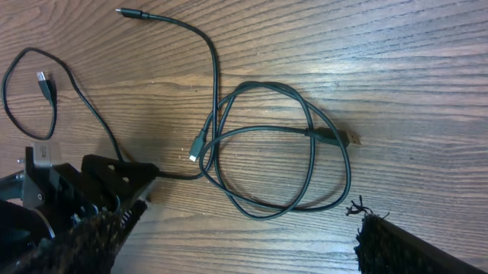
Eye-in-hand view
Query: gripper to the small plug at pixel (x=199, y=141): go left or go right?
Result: Left
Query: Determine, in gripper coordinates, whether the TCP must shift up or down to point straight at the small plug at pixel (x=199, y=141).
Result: Down
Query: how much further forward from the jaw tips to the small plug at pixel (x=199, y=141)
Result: 174 millimeters
